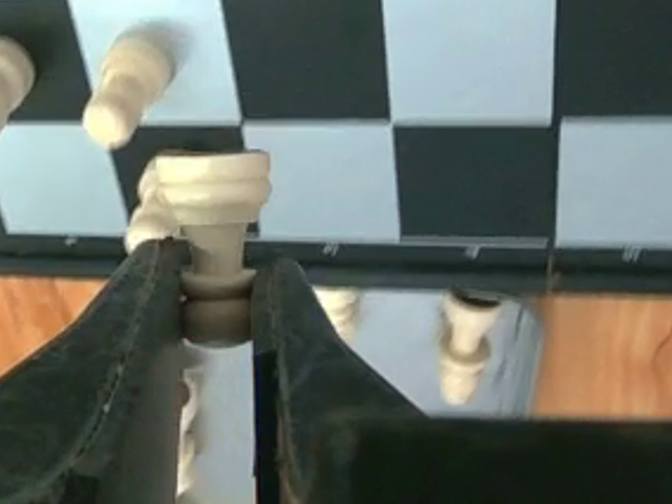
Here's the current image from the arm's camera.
Give me the depth of point [405, 171]. Round it. Tell me briefly.
From the lens, point [405, 171] is about 24 centimeters away.
So how far away from us is point [569, 50] in this picture? Round it. Tell me briefly.
The z-distance from the camera to point [569, 50] is 22 centimeters.
Say which is more distant from the camera: point [50, 218] or point [100, 322]. Tell me briefly.
Checking point [50, 218] against point [100, 322], the farther from the camera turns out to be point [50, 218].
Range to point [467, 315]? Round it. Tell me briefly.
The z-distance from the camera to point [467, 315] is 28 centimeters.
Which has more distance from the camera: point [443, 337] or point [393, 131]? Tell me briefly.
Depth comparison of point [393, 131] and point [443, 337]: the farther is point [443, 337].
Calculate the distance from point [467, 315] to point [100, 322]. Round it. Tell me briefly.
Taking depth into account, point [467, 315] and point [100, 322] are 18 centimeters apart.
